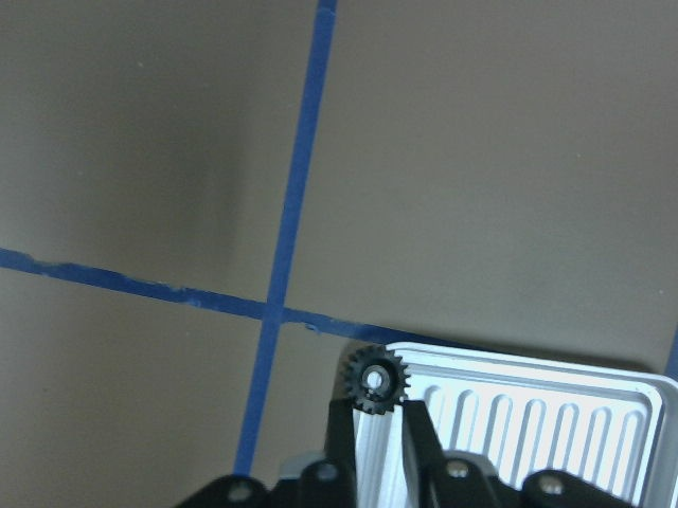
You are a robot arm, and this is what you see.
Prompt: Range to pixel (644, 86)? Give it in meters.
Response: Pixel (644, 86) sits about 0.271 m away.

Prompt: Next, the distance between pixel (644, 86) and pixel (624, 436). Give it in meters.
Response: It comes to 0.203 m.

Prompt: Let me check the distance from pixel (402, 124) to pixel (573, 199). Give it in meters.
Response: That's roughly 0.106 m.

Prompt: Depth to pixel (265, 344), please. Give it in meters.
Response: 0.277 m or so.

Prompt: Where along the depth axis is pixel (624, 436), counting from the camera? Give it in meters.
Response: The camera is 0.292 m from pixel (624, 436).

Prompt: How far away from the viewer does pixel (402, 124) sit? Give it in meters.
Response: I'd say 0.267 m.

